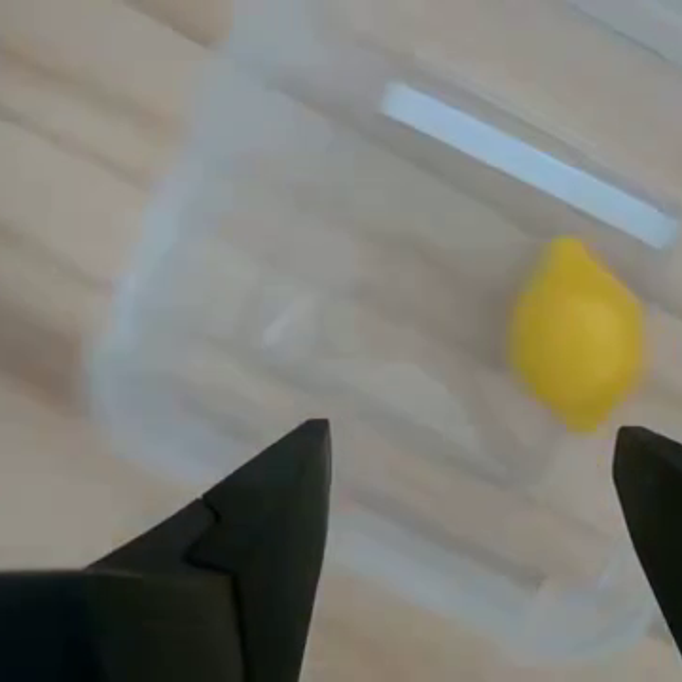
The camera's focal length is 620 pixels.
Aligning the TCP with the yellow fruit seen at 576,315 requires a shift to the right.
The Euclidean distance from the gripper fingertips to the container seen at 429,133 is 14.6 cm.
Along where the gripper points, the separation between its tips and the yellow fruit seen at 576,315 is 9.2 cm.
